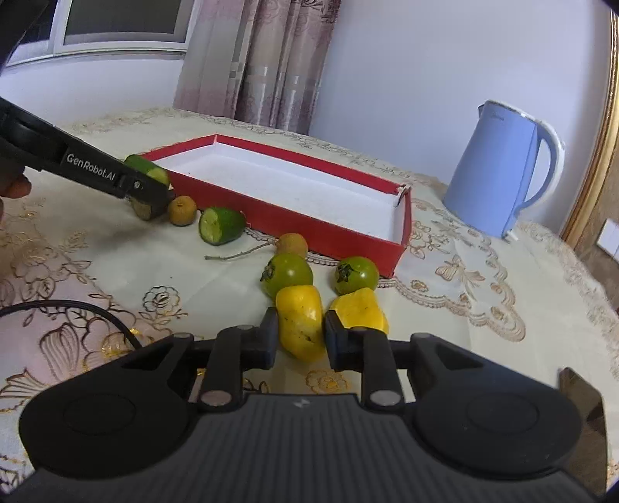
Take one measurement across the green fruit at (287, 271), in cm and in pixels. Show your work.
True size ≈ 3.5 cm
Edges: (260, 282), (307, 264)
Apparent size = √((307 - 260)² + (282 - 264)²) = 50 px
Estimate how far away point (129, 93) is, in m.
0.871
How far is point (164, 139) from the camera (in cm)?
49.0
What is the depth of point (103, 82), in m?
0.769
